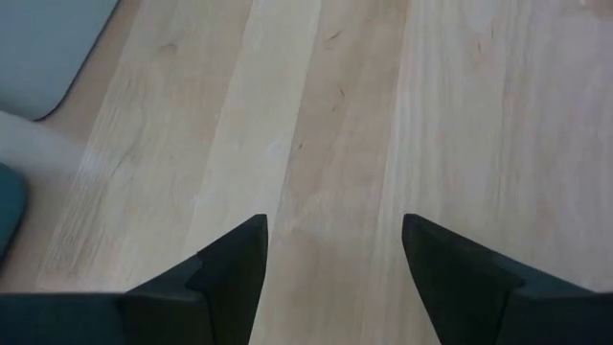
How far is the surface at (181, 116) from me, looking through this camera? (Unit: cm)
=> 18.3cm
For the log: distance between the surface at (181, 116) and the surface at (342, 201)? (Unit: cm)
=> 11.0cm
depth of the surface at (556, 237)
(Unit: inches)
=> 4.5in
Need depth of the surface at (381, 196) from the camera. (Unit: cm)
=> 13.8cm
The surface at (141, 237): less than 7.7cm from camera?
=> no
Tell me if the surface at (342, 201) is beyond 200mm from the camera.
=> no
